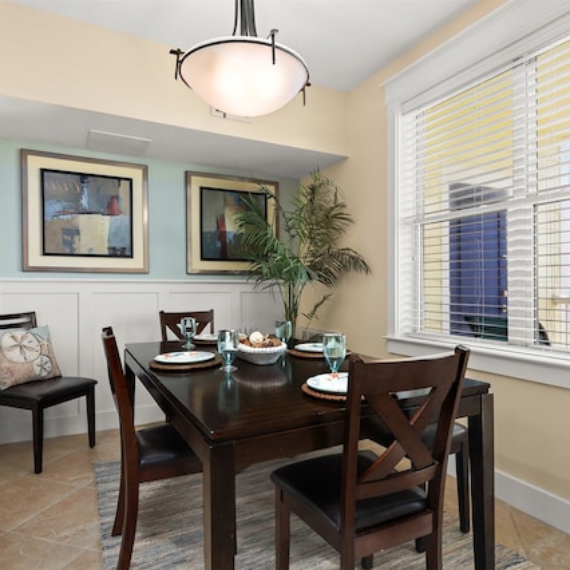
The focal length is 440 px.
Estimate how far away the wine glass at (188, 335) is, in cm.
239.3
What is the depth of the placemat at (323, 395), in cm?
138.6
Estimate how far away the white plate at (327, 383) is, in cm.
150.5
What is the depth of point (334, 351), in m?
1.646
